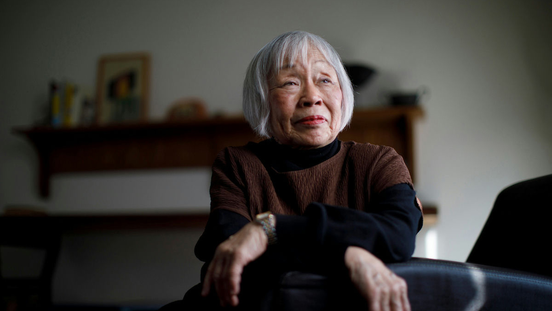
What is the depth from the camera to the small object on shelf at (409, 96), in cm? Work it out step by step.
Opposite edges: (386, 97), (428, 91)
True size across the view ≈ 27.6 cm
Apparent size = √((428 - 386)² + (97 - 91)²) = 42 px
Focal length ≈ 430 px
Depth = focal length · true size / apparent size = 430 · 27.6 / 42 = 282.6 cm
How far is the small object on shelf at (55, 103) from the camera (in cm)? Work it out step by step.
Opposite edges: (55, 80), (54, 126)
True size across the view ≈ 35.8 cm
Apparent size = √((55 - 54)² + (126 - 80)²) = 46 px
Depth = focal length · true size / apparent size = 430 · 35.8 / 46 = 334.7 cm
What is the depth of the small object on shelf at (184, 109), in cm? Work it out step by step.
Opposite edges: (165, 116), (207, 112)
True size across the view ≈ 32.5 cm
Apparent size = √((207 - 165)² + (116 - 112)²) = 42 px
Depth = focal length · true size / apparent size = 430 · 32.5 / 42 = 332.7 cm
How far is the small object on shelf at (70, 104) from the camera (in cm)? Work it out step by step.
Opposite edges: (71, 83), (66, 126)
True size across the view ≈ 33.6 cm
Apparent size = √((71 - 66)² + (126 - 83)²) = 43 px
Depth = focal length · true size / apparent size = 430 · 33.6 / 43 = 336.0 cm
